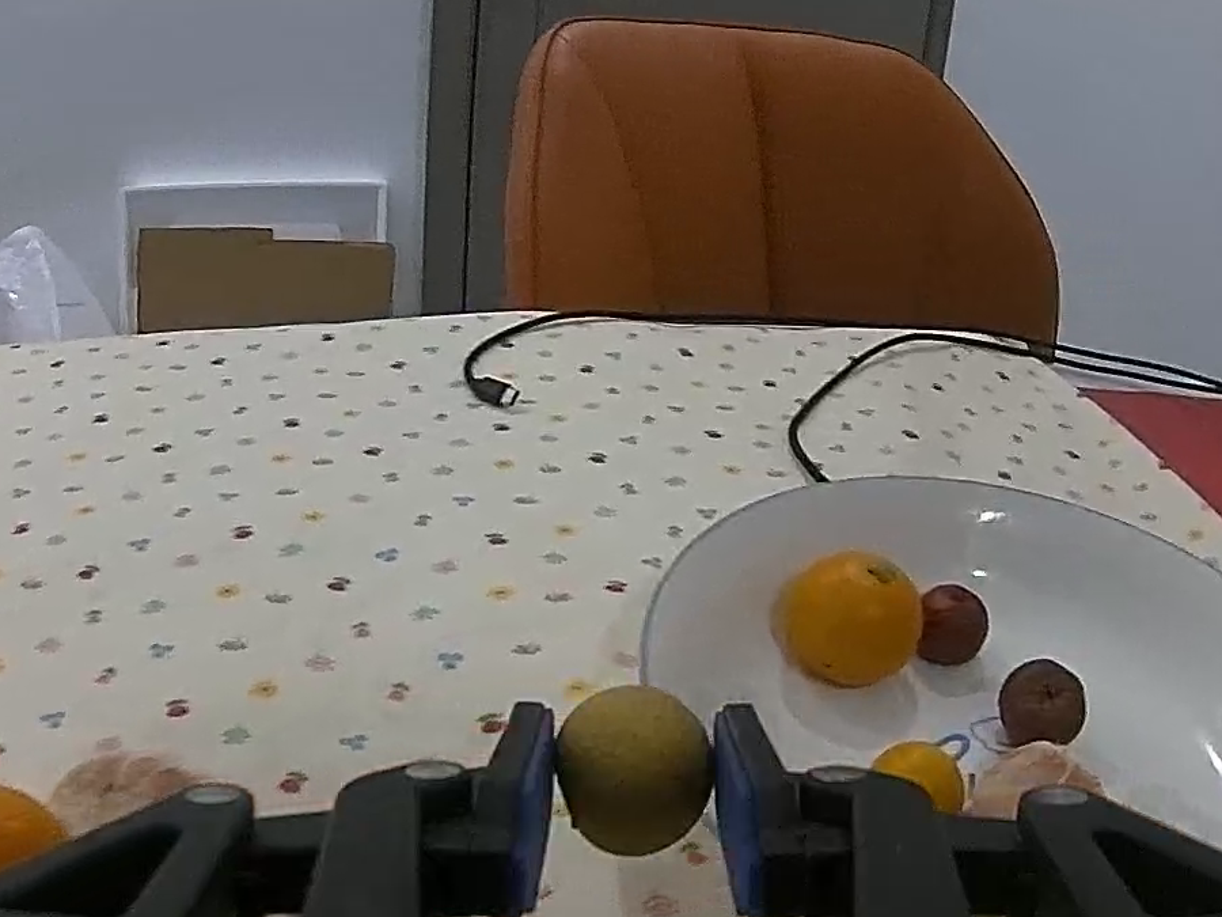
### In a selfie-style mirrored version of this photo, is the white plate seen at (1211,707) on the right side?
no

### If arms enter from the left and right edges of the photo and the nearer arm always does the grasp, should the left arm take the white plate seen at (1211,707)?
no

